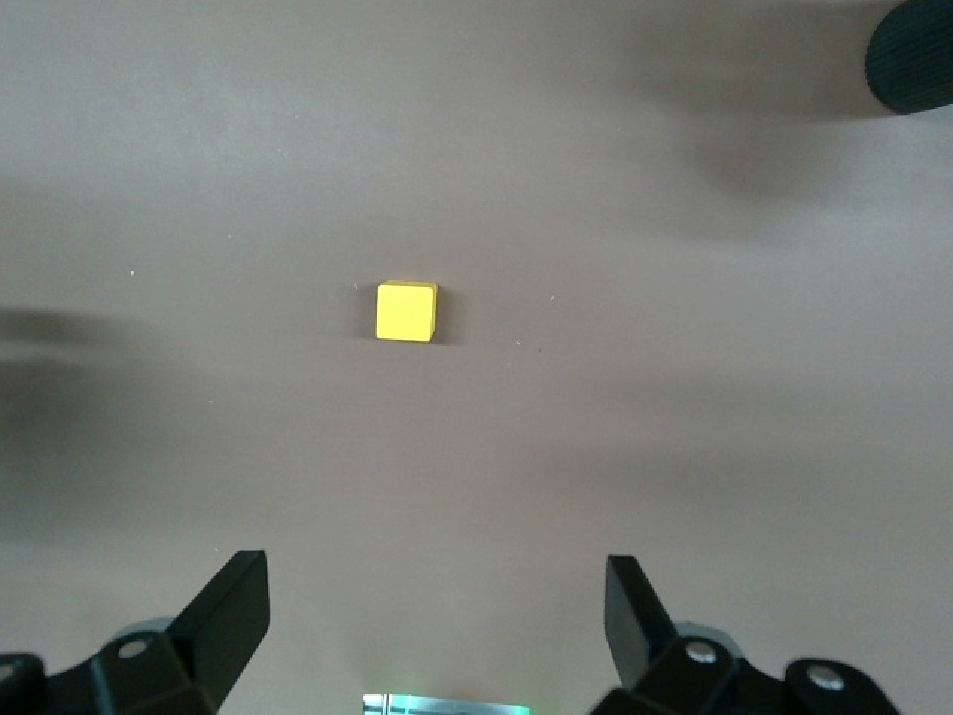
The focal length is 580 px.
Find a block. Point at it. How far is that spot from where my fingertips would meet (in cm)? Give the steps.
Where the fingertips would meet: at (442, 569), depth ≈ 16.4 cm
Block: at (405, 301), depth ≈ 51.6 cm
Ahead = object depth - fingertip depth = 51.6 - 16.4 = 35.2 cm
Right of the fingertips ≈ -5.6 cm
Down from the fingertips ≈ -11.2 cm
Total distance = sqrt(ahead^2 + right^2 + down^2) = sqrt(35.2^2 + (-5.6)^2 + (-11.2)^2) = 37.4 cm
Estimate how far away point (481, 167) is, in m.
0.54
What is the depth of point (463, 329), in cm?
57.3
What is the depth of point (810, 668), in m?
0.10
